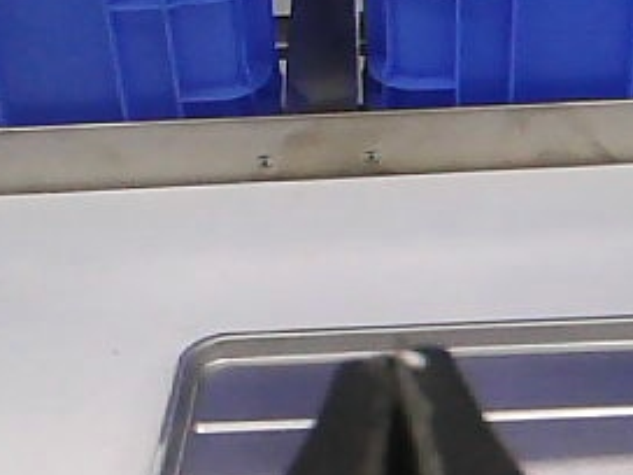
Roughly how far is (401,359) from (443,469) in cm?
2.1

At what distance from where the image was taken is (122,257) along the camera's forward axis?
54.7cm

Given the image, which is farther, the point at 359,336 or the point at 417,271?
the point at 417,271

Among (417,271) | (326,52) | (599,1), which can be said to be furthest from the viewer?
(326,52)

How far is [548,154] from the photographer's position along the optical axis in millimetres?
602

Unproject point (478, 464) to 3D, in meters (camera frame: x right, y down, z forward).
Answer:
(0.013, 0.018, 0.091)

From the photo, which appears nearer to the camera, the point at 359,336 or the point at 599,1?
the point at 359,336

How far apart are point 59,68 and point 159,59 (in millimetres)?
51

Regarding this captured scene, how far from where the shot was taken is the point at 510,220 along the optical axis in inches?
21.75

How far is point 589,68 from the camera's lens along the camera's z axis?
58.5 centimetres

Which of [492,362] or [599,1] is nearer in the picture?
[492,362]

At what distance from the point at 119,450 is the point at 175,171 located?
8.45 inches

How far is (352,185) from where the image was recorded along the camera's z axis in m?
0.596

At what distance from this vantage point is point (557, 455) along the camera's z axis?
15.83 inches

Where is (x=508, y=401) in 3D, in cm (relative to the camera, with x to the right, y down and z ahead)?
(7.1, 6.0, 42.9)

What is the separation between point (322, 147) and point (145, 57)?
0.102 meters

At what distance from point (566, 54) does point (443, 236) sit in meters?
0.123

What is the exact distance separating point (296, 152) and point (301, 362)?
0.565 ft

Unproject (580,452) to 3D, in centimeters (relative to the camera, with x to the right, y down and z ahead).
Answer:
(9.2, 7.4, 40.2)

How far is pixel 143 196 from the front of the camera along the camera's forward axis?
0.598 m

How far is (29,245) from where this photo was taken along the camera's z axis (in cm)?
56.2

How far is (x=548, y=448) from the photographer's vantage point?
40.5 cm

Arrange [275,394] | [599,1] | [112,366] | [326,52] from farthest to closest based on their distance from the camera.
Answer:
[326,52] → [599,1] → [112,366] → [275,394]
